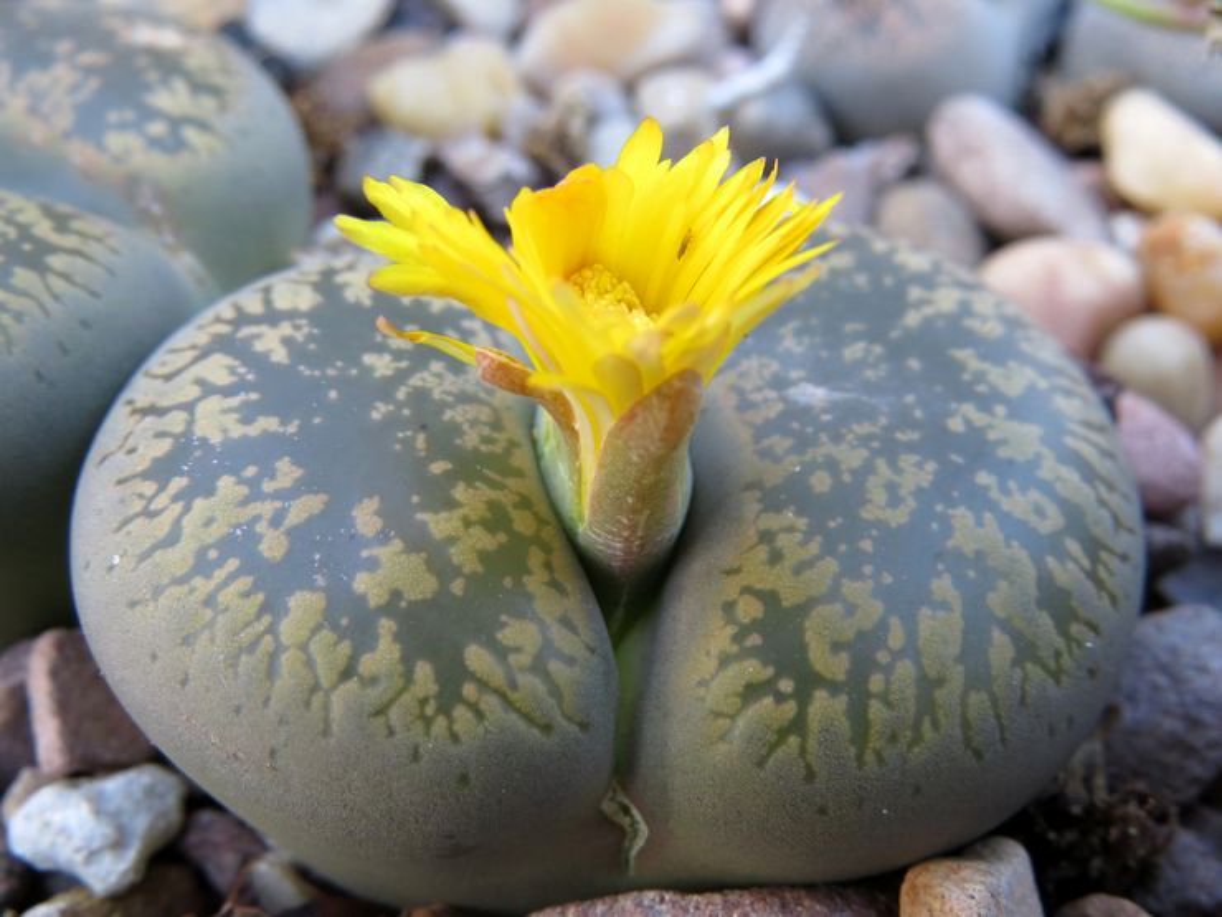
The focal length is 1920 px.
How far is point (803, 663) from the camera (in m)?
0.08
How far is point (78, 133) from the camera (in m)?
0.10
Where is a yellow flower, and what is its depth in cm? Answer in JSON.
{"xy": [605, 275], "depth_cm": 7.2}
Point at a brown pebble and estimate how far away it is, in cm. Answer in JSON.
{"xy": [78, 711], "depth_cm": 9.1}
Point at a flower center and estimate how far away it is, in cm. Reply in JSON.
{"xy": [610, 294], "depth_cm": 7.2}
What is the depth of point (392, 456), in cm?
7.7
